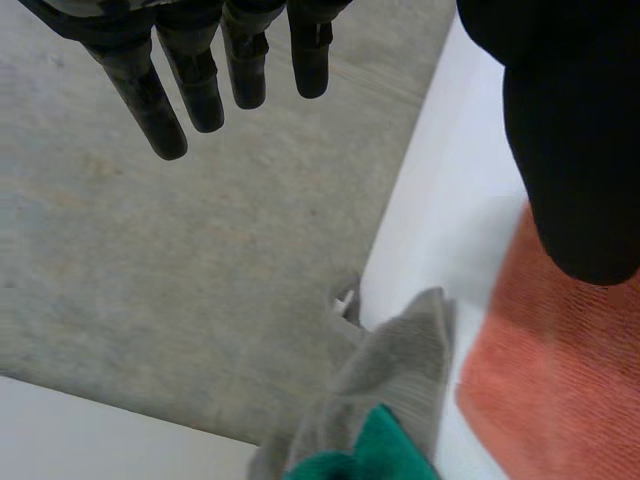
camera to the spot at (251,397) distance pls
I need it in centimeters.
Roughly 59.3 centimeters.
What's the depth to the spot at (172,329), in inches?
Roughly 22.5 inches.
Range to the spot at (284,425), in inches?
Roughly 23.7 inches.
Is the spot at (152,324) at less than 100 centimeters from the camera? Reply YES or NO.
YES.
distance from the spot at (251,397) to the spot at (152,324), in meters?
Roughly 0.183 meters.
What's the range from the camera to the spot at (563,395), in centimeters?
Roughly 16.6 centimeters.
